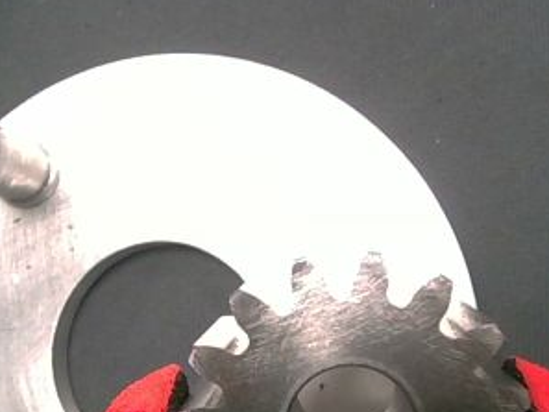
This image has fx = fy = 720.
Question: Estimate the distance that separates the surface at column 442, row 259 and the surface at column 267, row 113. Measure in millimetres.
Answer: 50 millimetres

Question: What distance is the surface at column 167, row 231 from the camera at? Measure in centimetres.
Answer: 15.9 centimetres

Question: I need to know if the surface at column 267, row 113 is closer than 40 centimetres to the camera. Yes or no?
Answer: yes

